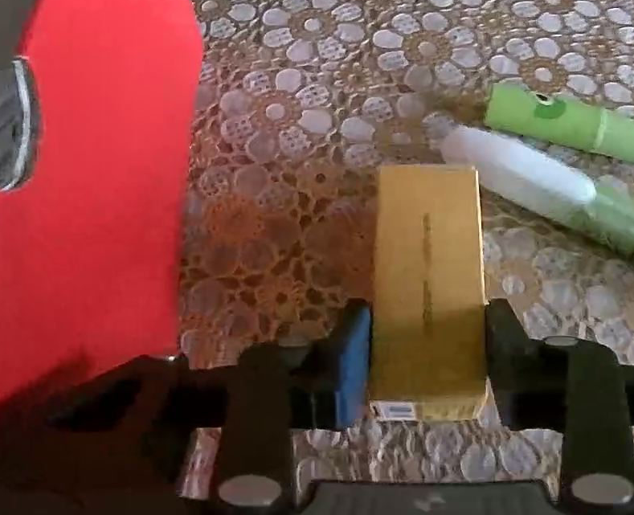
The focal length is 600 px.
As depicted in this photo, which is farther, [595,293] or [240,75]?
[240,75]

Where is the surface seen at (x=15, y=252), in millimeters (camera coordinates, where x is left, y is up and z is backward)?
(56, -1, -101)

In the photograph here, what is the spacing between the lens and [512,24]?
231mm

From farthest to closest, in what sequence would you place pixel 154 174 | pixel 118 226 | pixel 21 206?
pixel 154 174, pixel 118 226, pixel 21 206

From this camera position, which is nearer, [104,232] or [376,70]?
[104,232]

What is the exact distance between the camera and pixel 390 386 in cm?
13.6

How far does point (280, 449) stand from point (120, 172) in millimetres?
103

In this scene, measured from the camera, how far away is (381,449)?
0.581ft

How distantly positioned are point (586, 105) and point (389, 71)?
77 mm

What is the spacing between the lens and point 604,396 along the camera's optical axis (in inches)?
3.15

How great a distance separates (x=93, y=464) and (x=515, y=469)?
0.139 m

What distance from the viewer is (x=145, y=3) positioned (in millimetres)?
164

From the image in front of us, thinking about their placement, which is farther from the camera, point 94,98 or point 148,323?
point 148,323

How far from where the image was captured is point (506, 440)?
0.174 m

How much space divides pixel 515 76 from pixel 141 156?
146mm

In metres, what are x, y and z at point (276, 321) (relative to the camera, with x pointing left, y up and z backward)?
(0.013, -0.021, -0.194)

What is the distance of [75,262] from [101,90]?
0.143 feet

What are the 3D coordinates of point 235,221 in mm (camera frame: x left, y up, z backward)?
(29, 12, -208)

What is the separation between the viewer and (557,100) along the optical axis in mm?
196

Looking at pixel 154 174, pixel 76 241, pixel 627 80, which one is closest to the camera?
pixel 76 241

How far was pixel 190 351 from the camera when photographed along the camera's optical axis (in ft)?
0.633

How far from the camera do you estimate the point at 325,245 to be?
0.202 metres

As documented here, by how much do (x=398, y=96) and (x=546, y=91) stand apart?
5.9 centimetres
